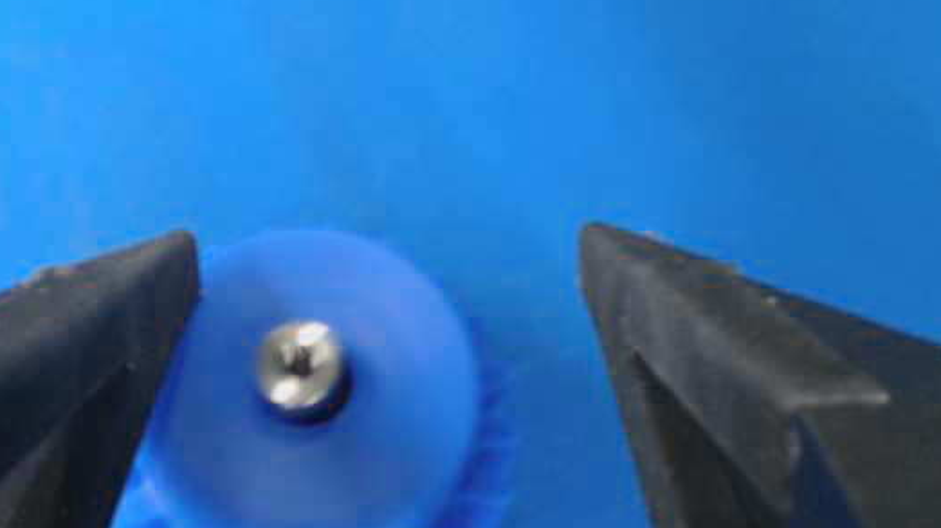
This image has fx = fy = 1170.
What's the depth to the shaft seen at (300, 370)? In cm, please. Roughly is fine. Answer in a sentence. Relative to the camera, the shaft seen at (300, 370) sits at a depth of 16 centimetres.
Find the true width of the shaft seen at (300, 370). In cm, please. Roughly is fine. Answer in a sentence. The real width of the shaft seen at (300, 370) is roughly 1 centimetre.
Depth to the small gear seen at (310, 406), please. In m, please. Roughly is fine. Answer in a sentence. The small gear seen at (310, 406) has a depth from the camera of 0.15 metres.
